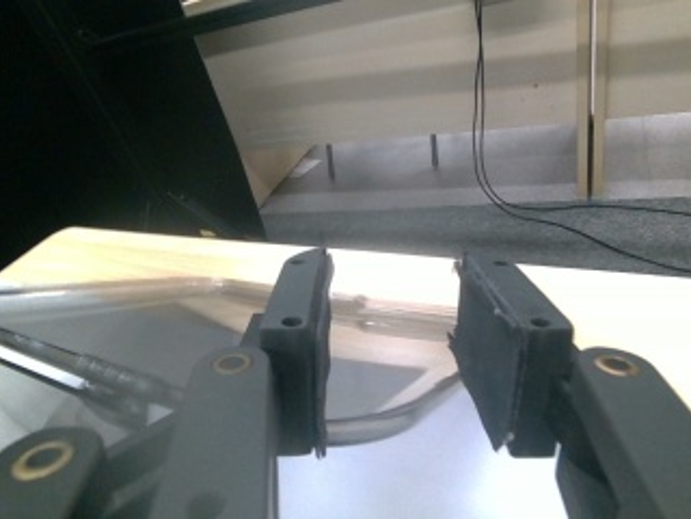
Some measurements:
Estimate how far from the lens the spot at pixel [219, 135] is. about 1.22m
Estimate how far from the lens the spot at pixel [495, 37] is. about 1.10m
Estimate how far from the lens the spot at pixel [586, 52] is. about 1.06m
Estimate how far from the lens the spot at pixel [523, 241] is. about 1.27m
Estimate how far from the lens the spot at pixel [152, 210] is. about 1.50m
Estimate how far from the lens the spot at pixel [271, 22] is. about 1.31m
